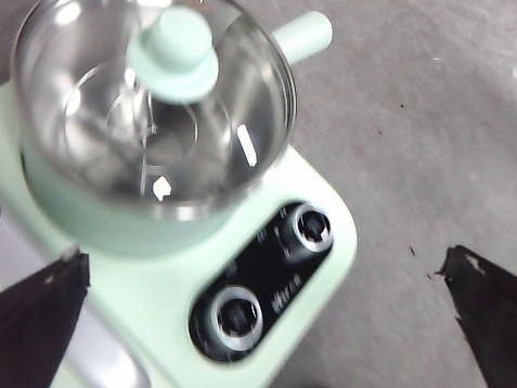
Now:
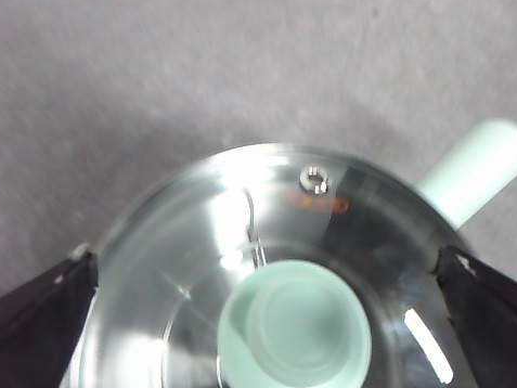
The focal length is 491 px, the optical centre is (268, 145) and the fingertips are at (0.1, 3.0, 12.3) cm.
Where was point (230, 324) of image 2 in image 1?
[137, 43]
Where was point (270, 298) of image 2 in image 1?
[167, 18]
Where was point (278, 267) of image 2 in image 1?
[171, 11]
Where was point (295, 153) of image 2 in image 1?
out of view
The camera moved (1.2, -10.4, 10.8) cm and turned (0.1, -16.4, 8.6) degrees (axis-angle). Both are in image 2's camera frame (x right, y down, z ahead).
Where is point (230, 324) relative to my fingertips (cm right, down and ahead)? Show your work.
Match in image 1: (137, 43)
Lens distortion: small
Corrected for the turn = (137, 43) rotated by (-0.1, 16.4, -8.6) degrees = (267, 57)
Parallax in y = 57 − 324 = -267 px
Pixels from centre = 57 − 145 = -88 px
Depth = (focal length × move down − pixels from centre × move ahead) / parallax = (491 × (-10.4) − (-88) × 10.8) / (-267) = (-5106.4 − (-950.4)) / (-267) = -4156 / (-267) = 15.6 cm
Right of the camera = (x − centre x) × depth / focal length = (230 − 268) × 15.6 / 491 = -1.2 cm
Down from the camera = (y − centre y) × depth / focal length = (324 − 145) × 15.6 / 491 = 5.7 cm
Offset = (right, down, depth) − fingertips = (-1.2, 5.7, 15.6) − (0.1, 3.0, 12.3) = (-1.3, 2.7, 3.3) cm
If I closed now, would that point be between the fingertips? no
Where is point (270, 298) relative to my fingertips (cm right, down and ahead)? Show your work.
Match in image 1: (167, 18)
Lens distortion: small
Corrected for the turn = (167, 18) rotated by (-0.1, 16.4, -8.6) degrees = (291, 27)
Parallax in y = 27 − 298 = -271 px
Pixels from centre = 27 − 145 = -118 px
Depth = (focal length × move down − pixels from centre × move ahead) / parallax = (491 × (-10.4) − (-118) × 10.8) / (-271) = (-5106.4 − (-1274.4)) / (-271) = -3832 / (-271) = 14.1 cm
Right of the camera = (x − centre x) × depth / focal length = (270 − 268) × 14.1 / 491 = 0.1 cm
Down from the camera = (y − centre y) × depth / focal length = (298 − 145) × 14.1 / 491 = 4.4 cm
Offset = (right, down, depth) − fingertips = (0.1, 4.4, 14.1) − (0.1, 3.0, 12.3) = (0.0, 1.4, 1.8) cm
If I closed now, would that point be between the fingertips? no
